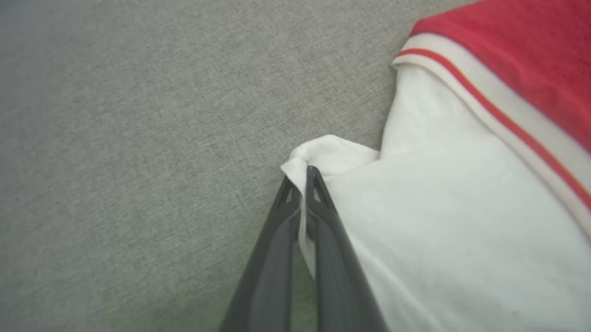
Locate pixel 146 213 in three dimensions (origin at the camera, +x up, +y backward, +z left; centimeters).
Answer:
(-2.6, -10.5, 7.0)

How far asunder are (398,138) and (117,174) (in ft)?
0.445

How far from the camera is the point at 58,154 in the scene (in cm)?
11.5

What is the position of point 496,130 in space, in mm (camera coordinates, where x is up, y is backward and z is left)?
(12, -94, -87)

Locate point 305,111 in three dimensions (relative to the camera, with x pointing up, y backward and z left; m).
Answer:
(0.024, -0.114, -0.006)

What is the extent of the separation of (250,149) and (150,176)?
5.1 centimetres

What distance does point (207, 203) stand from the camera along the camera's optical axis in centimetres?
10.5

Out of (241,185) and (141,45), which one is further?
(141,45)

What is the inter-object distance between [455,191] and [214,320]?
115 mm

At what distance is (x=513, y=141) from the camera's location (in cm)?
9.3

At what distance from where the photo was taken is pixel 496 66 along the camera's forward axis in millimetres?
100

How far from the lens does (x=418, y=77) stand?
0.105 meters

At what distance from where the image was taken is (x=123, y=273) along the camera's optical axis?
0.324ft

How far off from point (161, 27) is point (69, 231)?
12.3 centimetres

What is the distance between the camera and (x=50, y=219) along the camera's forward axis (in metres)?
0.106

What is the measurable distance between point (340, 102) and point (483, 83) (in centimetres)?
6.4

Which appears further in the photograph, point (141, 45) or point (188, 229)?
point (141, 45)

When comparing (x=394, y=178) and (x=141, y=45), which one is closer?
(x=394, y=178)

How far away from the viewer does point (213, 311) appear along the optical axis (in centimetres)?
9.5

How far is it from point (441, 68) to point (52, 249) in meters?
0.203

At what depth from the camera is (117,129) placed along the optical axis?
11.6 cm
